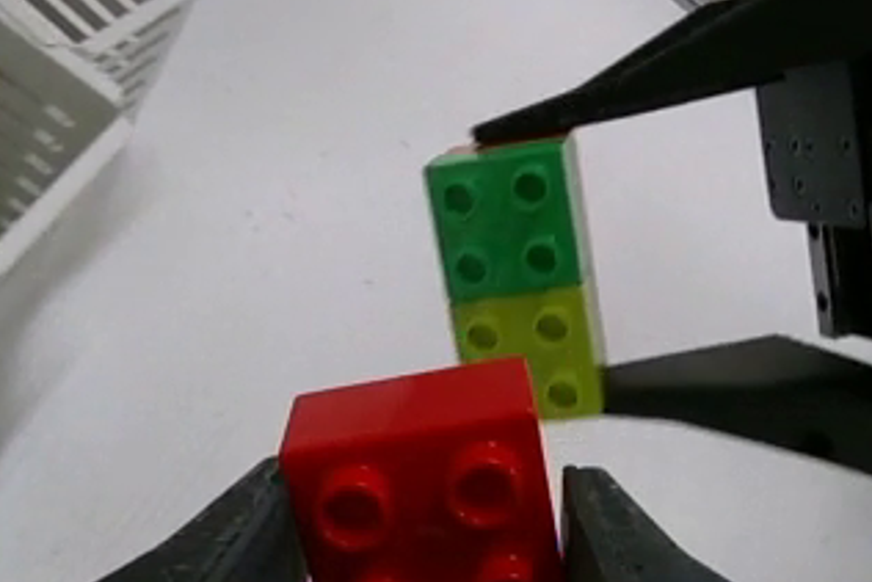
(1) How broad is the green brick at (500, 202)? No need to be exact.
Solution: Roughly 0.03 m
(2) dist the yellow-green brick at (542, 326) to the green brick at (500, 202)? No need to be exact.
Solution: Roughly 0.03 m
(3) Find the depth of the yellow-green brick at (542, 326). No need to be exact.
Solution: Roughly 0.25 m
